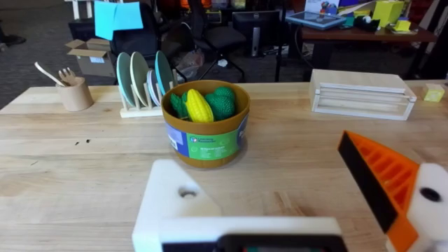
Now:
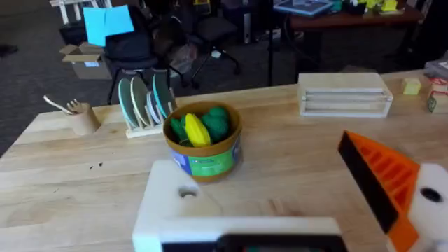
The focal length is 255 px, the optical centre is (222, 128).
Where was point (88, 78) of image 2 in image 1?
[92, 74]
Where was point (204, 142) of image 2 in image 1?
[206, 119]
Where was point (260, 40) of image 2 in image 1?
[267, 54]
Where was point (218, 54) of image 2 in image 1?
[225, 63]
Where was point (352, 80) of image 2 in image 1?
[370, 79]
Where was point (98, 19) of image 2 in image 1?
[108, 12]
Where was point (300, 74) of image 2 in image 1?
[314, 70]
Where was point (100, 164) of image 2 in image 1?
[87, 141]
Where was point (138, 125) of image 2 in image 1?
[134, 104]
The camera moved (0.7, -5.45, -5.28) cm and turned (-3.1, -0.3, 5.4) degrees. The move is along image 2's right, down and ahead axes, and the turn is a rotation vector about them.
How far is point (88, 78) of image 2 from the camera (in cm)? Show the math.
Match in image 1: (92, 74)
Lens distortion: small
With the camera's turn undone = (92, 74) rotated by (3.1, 0.3, -5.4) degrees = (87, 72)
Shift in y = 72 − 78 = -6 px, too small to triangulate
Depth ≈ 296.7 cm
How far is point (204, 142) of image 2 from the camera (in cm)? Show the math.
Match in image 1: (206, 119)
Lens distortion: small
With the camera's turn undone = (206, 119) rotated by (3.1, 0.3, -5.4) degrees = (206, 107)
Shift in y = 107 − 142 = -35 px
Pixels from centre = 107 − 128 = -21 px
Depth = (focal length × move down − pixels from centre × move ahead) / shift = (255 × (-5.45) − (-21) × (-5.28)) / (-35) = (-1389.75 − 110.88) / (-35) = -1500.63 / (-35) = 42.9 cm
